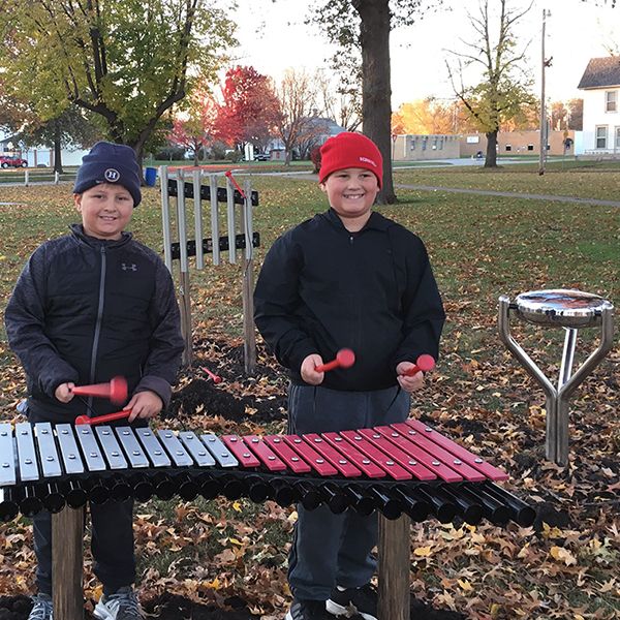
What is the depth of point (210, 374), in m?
7.621
